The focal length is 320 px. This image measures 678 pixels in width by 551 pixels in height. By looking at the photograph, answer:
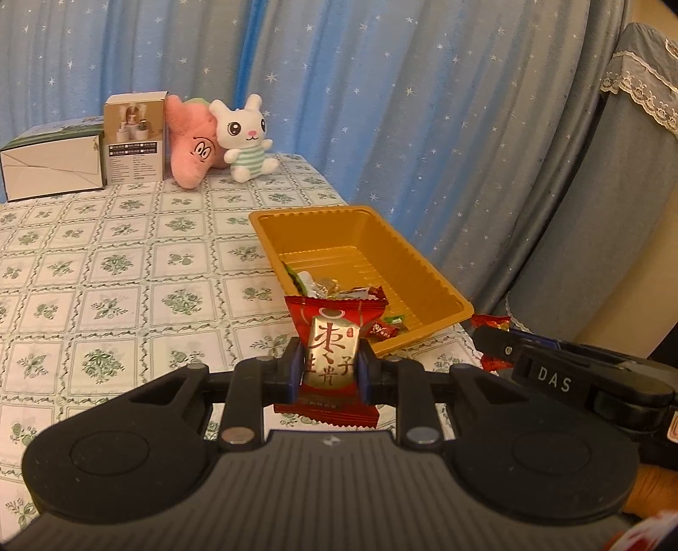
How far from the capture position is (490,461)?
0.048 meters

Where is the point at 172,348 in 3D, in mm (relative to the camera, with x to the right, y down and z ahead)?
(-178, 90, 316)

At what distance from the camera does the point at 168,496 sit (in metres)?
0.039

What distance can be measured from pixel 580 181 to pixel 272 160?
1.046m

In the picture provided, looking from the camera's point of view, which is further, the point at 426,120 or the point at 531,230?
the point at 531,230

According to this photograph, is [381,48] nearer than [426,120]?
Yes

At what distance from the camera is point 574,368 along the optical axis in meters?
0.098

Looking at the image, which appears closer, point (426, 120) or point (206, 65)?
point (206, 65)

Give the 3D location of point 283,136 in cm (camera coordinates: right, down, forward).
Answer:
(-13.6, -37.7, 84.7)

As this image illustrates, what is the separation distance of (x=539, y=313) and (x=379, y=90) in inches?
39.94

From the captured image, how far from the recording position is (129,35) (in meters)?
0.587

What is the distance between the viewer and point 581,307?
0.935 m

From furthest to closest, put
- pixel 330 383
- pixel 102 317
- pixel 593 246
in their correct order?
pixel 593 246 > pixel 102 317 > pixel 330 383

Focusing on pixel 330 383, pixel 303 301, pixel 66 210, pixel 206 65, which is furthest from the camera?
pixel 206 65

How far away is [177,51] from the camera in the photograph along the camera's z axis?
65.2 cm

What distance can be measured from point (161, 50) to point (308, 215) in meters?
0.707

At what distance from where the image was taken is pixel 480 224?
3.760 ft

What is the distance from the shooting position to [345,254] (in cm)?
53.1

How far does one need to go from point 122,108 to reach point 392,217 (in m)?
0.901

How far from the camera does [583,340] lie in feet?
3.301

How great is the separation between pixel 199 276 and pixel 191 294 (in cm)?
3.6

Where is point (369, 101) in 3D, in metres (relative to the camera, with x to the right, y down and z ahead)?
(0.116, -0.503, 0.862)

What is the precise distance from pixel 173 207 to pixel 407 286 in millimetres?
433
